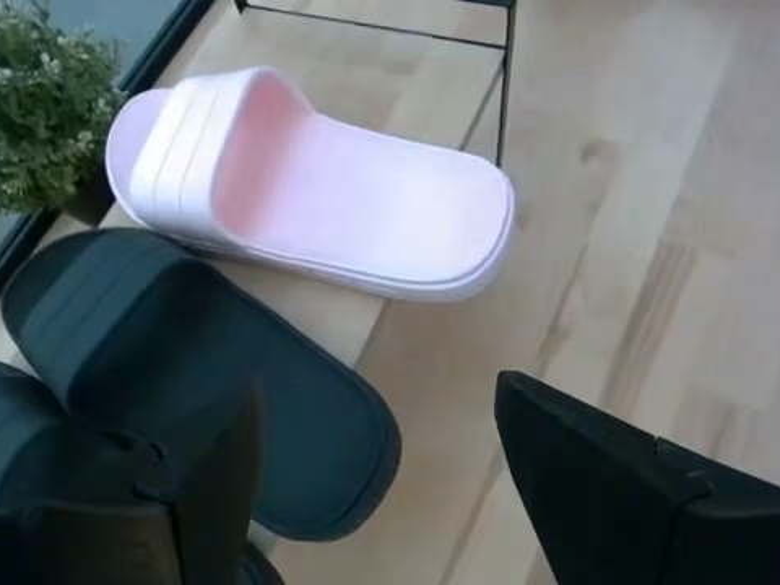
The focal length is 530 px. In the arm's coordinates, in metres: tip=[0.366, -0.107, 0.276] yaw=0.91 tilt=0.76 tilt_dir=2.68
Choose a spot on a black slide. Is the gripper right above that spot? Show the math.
Black slide: pixel (135, 327)
Where the gripper would land: (423, 479)
Error right in the picture ≈ -0.102 m
Error up in the picture ≈ 0.043 m
Picture right, in the arm's axes = (cos(yaw), sin(yaw)) = (cos(0.91), sin(0.91)) = (0.614, 0.790)
Picture up, in the arm's axes = (-sin(yaw), cos(yaw)) = (-0.790, 0.614)
Move = error right · picture right + error up · picture up = -0.102 · (0.614, 0.790) + 0.043 · (-0.790, 0.614) = (-0.097, -0.054) m
Target = tip + move = (0.366, -0.107) + (-0.097, -0.054) = (0.269, -0.161) m
Distance to move = √((-0.097)² + (-0.054)²) = 0.111 m
Lined up (within 0.02 m)? 0.111 ≥ 0.02, so no
